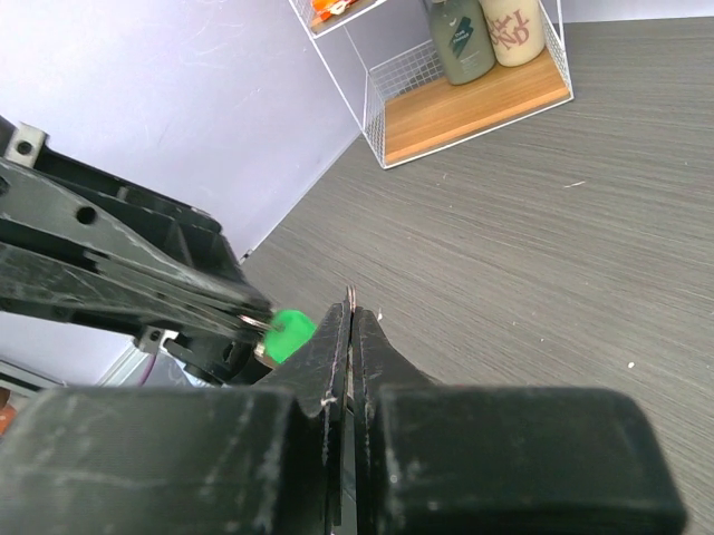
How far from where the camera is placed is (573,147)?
1.861ft

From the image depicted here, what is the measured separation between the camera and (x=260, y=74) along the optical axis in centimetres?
74.2

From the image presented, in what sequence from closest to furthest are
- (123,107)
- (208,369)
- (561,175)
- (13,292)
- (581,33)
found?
(13,292) → (208,369) → (561,175) → (123,107) → (581,33)

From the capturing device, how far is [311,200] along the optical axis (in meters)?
0.783

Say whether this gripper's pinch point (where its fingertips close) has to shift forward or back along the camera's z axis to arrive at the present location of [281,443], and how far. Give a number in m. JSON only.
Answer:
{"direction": "back", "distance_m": 0.113}

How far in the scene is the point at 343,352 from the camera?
0.101 m

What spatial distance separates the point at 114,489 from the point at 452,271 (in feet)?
1.744

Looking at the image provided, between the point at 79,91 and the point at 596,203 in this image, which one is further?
the point at 79,91

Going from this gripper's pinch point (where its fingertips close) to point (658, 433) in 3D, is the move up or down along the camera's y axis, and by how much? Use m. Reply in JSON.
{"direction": "down", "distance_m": 0.117}

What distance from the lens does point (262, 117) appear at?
0.772m

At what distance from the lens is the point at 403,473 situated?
0.105 ft

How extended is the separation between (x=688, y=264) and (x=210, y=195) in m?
0.686

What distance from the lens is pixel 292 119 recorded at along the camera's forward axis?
0.808m

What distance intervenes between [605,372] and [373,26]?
74.1cm

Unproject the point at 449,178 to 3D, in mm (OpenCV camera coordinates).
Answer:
(133, -130, 645)

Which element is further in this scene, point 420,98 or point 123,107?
point 420,98

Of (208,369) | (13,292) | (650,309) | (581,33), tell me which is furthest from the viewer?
(581,33)

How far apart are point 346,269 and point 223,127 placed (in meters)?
0.333

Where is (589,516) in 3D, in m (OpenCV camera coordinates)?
(0.016, 0.017, 0.029)

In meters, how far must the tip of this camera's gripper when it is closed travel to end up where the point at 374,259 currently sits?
0.476

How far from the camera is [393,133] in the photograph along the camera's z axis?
0.762 metres

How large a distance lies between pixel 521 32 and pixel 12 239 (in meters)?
0.714

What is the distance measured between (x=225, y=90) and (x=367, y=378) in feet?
2.420

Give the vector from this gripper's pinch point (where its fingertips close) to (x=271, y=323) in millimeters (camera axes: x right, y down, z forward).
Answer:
(-30, 4, 16)

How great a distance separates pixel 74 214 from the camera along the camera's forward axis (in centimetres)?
16.9

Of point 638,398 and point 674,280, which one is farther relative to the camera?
point 674,280

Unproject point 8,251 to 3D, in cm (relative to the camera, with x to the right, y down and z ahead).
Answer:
(-13.4, -0.6, 16.5)
